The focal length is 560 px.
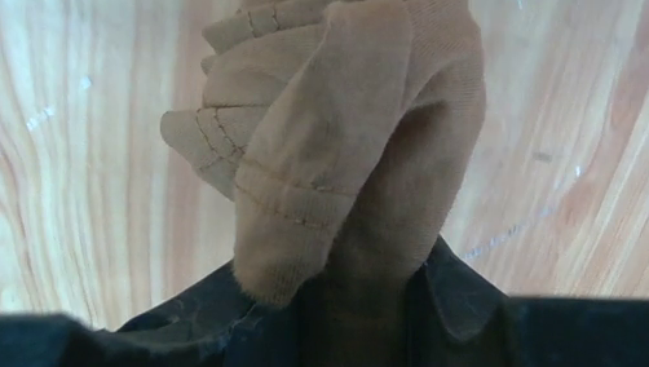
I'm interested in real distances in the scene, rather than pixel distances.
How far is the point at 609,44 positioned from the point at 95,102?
152mm

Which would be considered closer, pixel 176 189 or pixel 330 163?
pixel 330 163

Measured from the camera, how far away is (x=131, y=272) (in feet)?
0.602

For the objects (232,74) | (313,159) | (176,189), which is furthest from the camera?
(176,189)

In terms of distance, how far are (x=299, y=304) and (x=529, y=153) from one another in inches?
4.41

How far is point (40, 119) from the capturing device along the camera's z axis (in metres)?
0.153

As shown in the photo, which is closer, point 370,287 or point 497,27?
point 370,287

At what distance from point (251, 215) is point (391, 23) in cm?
3.6

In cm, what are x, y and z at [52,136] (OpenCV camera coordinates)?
(-7.2, -1.3, 15.6)

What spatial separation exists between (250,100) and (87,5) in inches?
2.58

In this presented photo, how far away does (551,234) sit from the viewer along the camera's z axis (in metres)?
0.203

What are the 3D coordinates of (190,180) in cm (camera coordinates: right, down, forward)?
(-3.9, -0.1, 16.9)

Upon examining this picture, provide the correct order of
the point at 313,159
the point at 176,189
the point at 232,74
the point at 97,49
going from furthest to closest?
1. the point at 176,189
2. the point at 97,49
3. the point at 232,74
4. the point at 313,159

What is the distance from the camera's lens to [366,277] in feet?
0.323

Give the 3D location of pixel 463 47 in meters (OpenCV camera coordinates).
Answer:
(0.024, -0.023, 0.092)

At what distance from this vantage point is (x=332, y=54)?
0.259 ft

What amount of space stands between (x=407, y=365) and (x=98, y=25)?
10.9cm

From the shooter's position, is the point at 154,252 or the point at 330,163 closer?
the point at 330,163

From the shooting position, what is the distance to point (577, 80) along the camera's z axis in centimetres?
16.9

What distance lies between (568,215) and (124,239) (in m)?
0.153

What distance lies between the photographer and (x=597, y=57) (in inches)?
6.53

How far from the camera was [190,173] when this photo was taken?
16.8cm

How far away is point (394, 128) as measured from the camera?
9.1 cm
